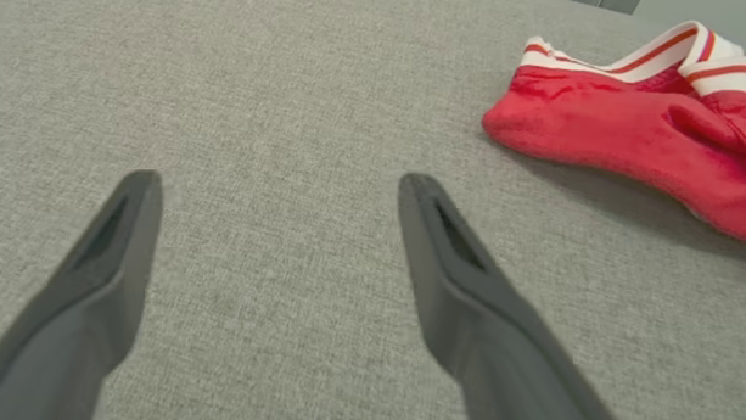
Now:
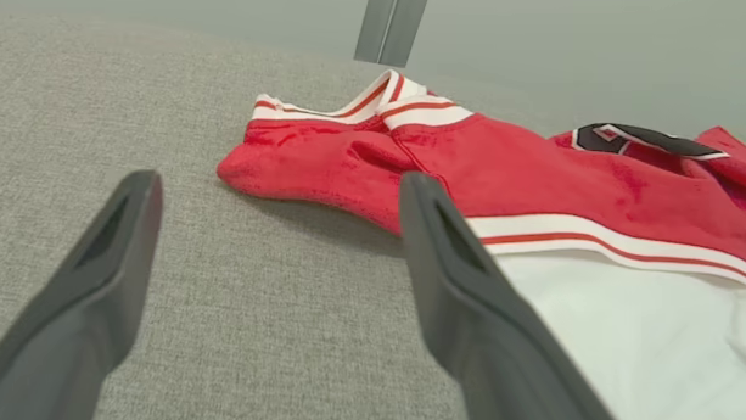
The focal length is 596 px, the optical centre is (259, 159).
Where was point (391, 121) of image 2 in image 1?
[703, 84]
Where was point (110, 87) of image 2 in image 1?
[347, 15]
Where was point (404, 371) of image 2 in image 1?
[724, 391]
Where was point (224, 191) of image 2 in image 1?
[487, 145]
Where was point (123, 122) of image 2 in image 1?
[367, 55]
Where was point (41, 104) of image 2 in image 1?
[279, 27]
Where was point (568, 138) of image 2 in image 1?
out of view
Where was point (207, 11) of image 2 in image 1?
out of view
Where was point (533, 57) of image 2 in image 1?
out of view
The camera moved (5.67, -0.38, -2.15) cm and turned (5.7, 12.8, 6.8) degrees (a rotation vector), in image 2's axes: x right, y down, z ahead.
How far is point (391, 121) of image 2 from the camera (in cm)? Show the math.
Same point in image 1: (703, 84)
Lens distortion: too large to triangulate
Estimated depth ≈ 30.3 cm
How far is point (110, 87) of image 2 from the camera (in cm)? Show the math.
Same point in image 1: (347, 15)
Lens distortion: small
Without the rotation = (347, 15) rotated by (-5.7, -12.8, -6.8) degrees = (199, 76)
Shift in x = 199 − 110 = 89 px
Pixels from centre = 199 − 259 = -60 px
Depth = (focal length × move right − pixels from centre × move ahead) ÷ shift = (596 × 5.67 − (-60) × (-2.15)) ÷ 89 = (3379.32 − 129) ÷ 89 = 3250.32 ÷ 89 = 36.5 cm
